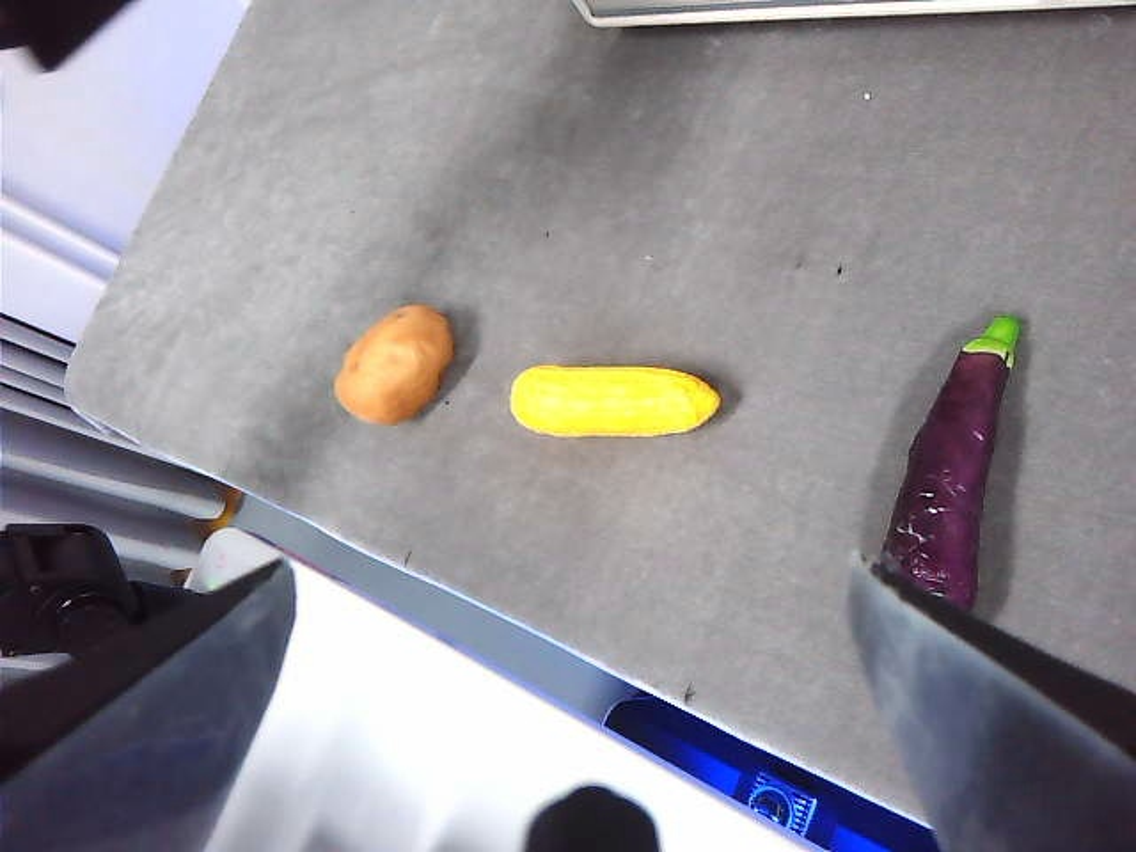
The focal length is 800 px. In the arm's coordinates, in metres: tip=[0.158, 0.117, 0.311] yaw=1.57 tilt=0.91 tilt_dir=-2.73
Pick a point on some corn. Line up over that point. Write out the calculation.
Corn: at (615, 400)
Going straight down, the gripper lands at: (881, 743)
Error right in the picture: about -0.113 m
Error up in the picture: about 0.181 m
Picture right, in the arm's axes = (cos(yaw), sin(yaw)) = (cos(1.57), sin(1.57)) = (0.001, 1.000)
Picture up, in the arm's axes = (-sin(yaw), cos(yaw)) = (-1.000, 0.001)
Move = error right * picture right + error up * picture up = -0.113 * (0.001, 1.000) + 0.181 * (-1.000, 0.001) = (-0.181, -0.113) m
New position = tip + move = (0.158, 0.117) + (-0.181, -0.113) = (-0.023, 0.004) m
Distance to move = sqrt((-0.181)^2 + (-0.113)^2) = 0.213 m
Lined up already (within 0.02 m)? 0.213 >= 0.02, so no
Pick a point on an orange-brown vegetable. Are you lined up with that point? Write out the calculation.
Orange-brown vegetable: at (396, 362)
Going straight down, the gripper lands at: (881, 743)
Error right in the picture: about -0.270 m
Error up in the picture: about 0.239 m
Picture right, in the arm's axes = (cos(yaw), sin(yaw)) = (cos(1.57), sin(1.57)) = (0.001, 1.000)
Picture up, in the arm's axes = (-sin(yaw), cos(yaw)) = (-1.000, 0.001)
Move = error right * picture right + error up * picture up = -0.270 * (0.001, 1.000) + 0.239 * (-1.000, 0.001) = (-0.239, -0.270) m
New position = tip + move = (0.158, 0.117) + (-0.239, -0.270) = (-0.081, -0.153) m
Distance to move = sqrt((-0.239)^2 + (-0.270)^2) = 0.361 m
Lined up (within 0.02 m)? 0.361 >= 0.02, so no
